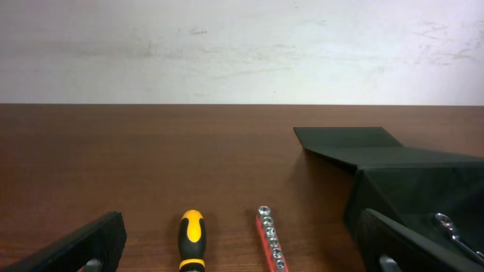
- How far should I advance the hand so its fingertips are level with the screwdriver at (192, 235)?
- About 110 mm
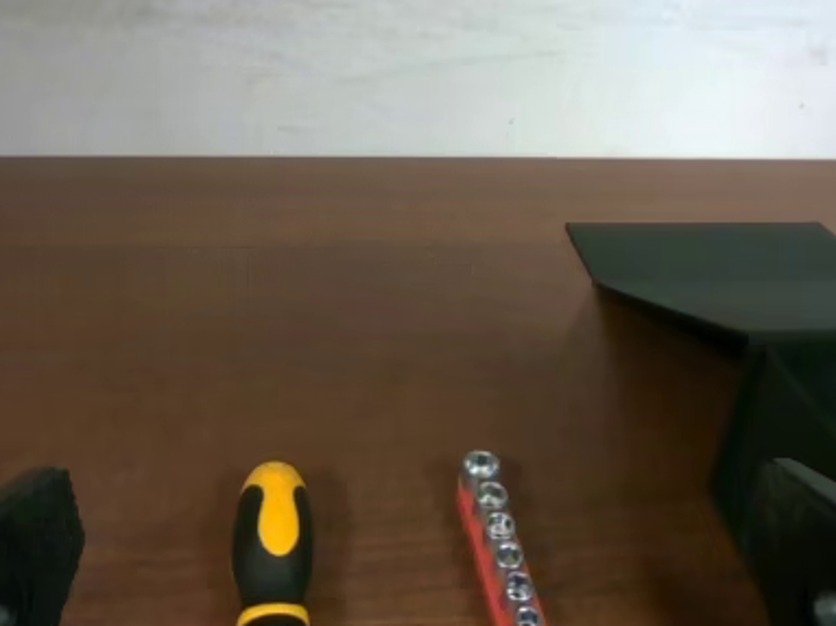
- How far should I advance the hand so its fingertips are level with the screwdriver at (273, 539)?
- About 109 mm
